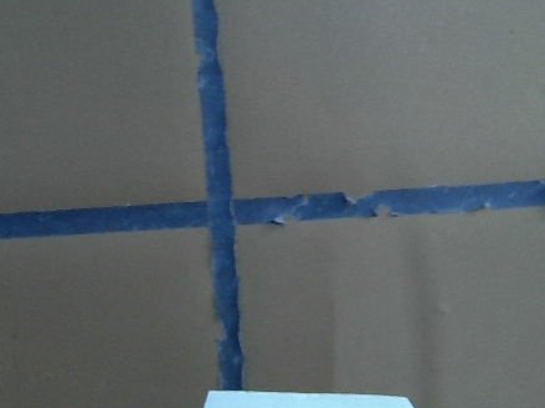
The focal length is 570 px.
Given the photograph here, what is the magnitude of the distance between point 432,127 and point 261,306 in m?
0.094

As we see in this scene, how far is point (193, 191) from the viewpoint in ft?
0.714

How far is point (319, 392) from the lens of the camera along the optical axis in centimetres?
21.8

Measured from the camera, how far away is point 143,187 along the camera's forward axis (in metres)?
0.218

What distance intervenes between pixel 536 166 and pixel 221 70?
0.125 metres

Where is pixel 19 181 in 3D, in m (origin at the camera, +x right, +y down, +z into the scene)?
(-0.097, -0.009, 0.218)

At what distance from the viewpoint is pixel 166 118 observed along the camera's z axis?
0.715 ft

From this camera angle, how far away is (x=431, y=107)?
0.218m

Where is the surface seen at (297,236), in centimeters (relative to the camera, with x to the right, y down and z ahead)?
(0.9, 1.2, 21.7)

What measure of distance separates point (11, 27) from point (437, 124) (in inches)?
6.62

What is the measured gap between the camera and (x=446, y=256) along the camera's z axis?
0.712 feet

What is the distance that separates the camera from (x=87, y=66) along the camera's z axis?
21.8cm

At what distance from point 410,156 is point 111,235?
11.7 cm

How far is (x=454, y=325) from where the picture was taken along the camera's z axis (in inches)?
8.54

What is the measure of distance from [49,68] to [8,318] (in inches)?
3.80

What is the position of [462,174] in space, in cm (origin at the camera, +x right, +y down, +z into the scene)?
(7.2, -1.1, 21.8)

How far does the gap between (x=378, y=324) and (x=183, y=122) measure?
0.348 feet

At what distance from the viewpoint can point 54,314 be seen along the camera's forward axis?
0.217m
